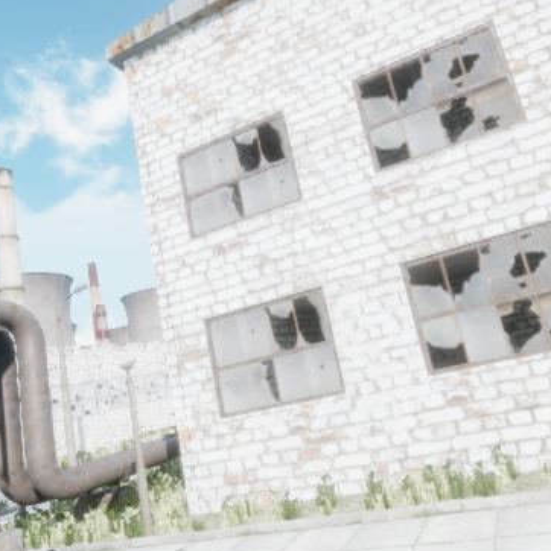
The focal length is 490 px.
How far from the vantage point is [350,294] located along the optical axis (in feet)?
31.0

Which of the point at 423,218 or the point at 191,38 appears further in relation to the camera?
the point at 191,38

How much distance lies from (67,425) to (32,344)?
802 inches

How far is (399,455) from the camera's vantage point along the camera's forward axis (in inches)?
345

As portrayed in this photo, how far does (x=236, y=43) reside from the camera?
36.9ft

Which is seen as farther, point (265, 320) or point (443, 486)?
point (265, 320)

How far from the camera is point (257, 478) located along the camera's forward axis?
394 inches

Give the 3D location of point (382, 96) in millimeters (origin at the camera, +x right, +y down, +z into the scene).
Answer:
(3992, -6612, 17384)

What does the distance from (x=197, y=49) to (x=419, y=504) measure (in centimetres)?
1074

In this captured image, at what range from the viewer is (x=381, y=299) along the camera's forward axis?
915 cm

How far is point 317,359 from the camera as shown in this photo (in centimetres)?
1801

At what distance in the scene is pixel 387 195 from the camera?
9279mm

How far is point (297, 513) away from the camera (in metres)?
8.35

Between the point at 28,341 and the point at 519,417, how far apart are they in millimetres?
10535

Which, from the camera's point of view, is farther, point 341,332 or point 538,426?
point 341,332

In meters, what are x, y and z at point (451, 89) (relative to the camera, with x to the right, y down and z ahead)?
(6.84, -7.24, 18.01)

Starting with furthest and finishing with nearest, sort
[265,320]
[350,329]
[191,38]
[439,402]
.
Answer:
[265,320]
[191,38]
[350,329]
[439,402]

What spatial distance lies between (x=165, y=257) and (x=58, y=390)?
53.2 m

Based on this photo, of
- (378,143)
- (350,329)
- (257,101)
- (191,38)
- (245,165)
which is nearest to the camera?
(350,329)

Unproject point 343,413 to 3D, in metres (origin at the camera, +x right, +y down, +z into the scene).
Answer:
(1.32, 2.61, 9.31)

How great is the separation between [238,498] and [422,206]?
637 centimetres

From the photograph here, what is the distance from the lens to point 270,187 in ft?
60.5

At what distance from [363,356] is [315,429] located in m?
1.71
